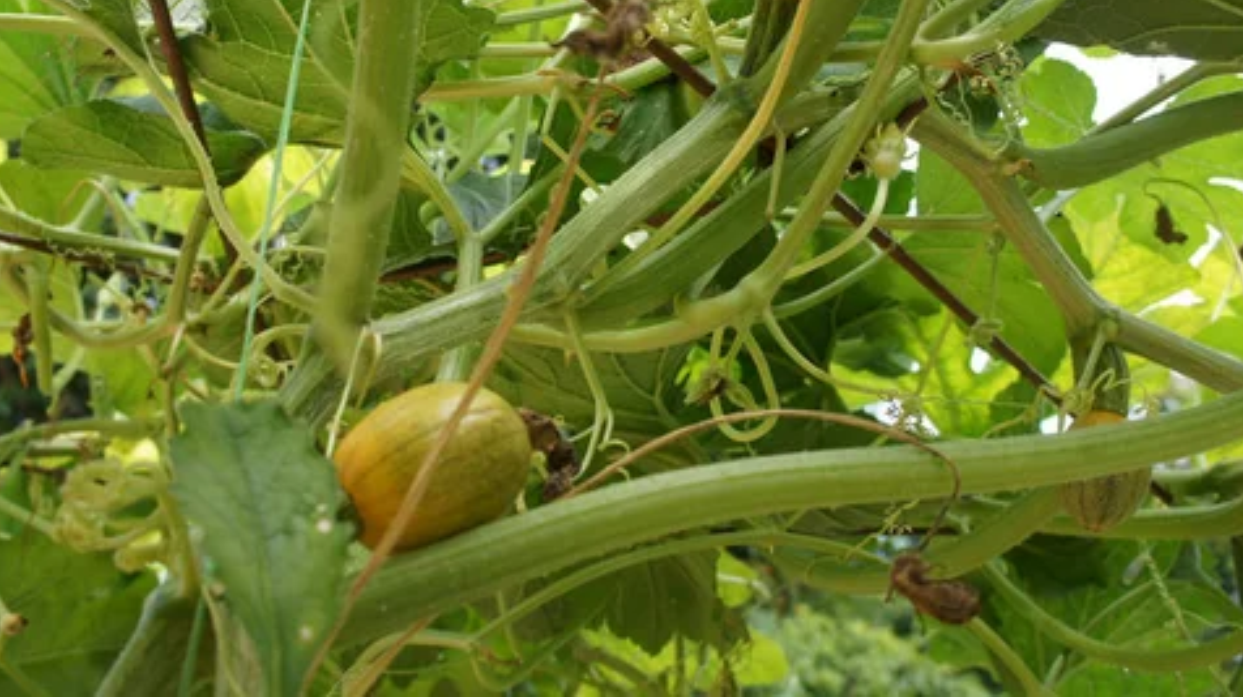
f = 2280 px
[request] teleop here, will the yellow gourd fruit at pixel (458, 465) fit between the pads at 2.6 cm open?
[reply] No.
[request] How much is the distance from the green vine stem at pixel (886, 465) to the yellow gourd fruit at pixel (458, 465), in centimetres? A rough figure will do. Number only.
[reply] 16
[request] Camera-to-green vine stem at pixel (886, 465) range, in centimetres? A rough figure will do. Number only.
[reply] 82
